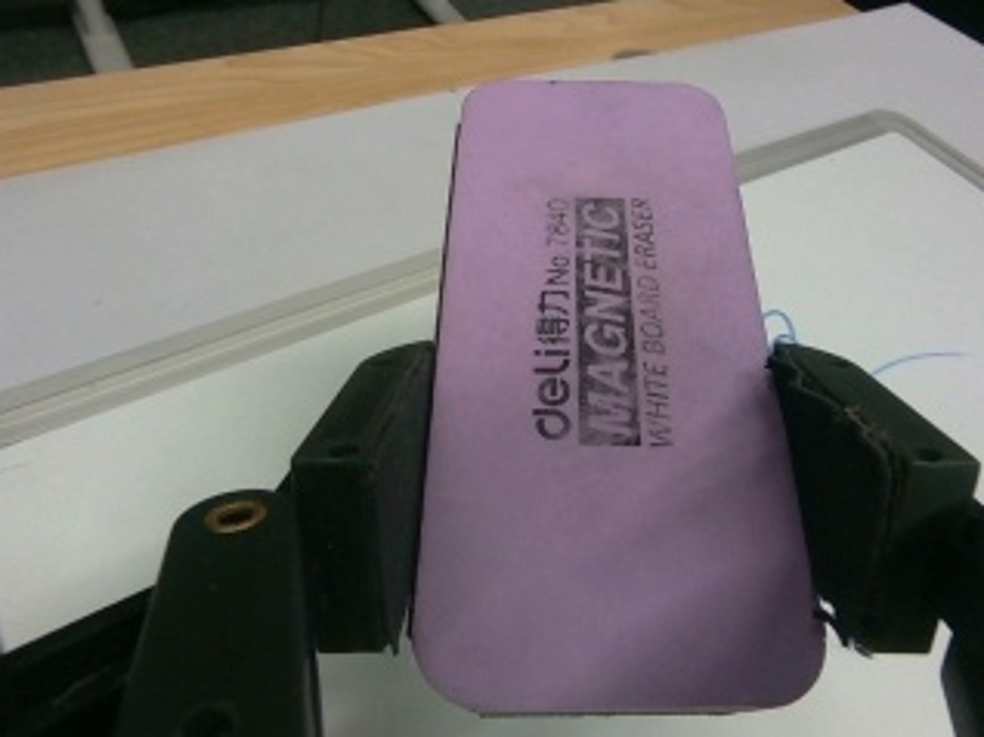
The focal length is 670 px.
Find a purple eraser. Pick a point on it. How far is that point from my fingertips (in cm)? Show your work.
Where the fingertips would meet: pixel (595, 416), depth ≈ 11.4 cm
Purple eraser: pixel (617, 599), depth ≈ 7.7 cm
Forward = object depth - fingertip depth = 7.7 - 11.4 = -3.7 cm
Right of the fingertips ≈ 0.0 cm
Down from the fingertips ≈ 1.9 cm
Straight-line distance = sqrt(forward^2 + right^2 + down^2) = sqrt((-3.7)^2 + 0.0^2 + 1.9^2) = 4.2 cm
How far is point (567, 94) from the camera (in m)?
0.116
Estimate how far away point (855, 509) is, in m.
0.073
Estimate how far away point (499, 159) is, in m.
0.107
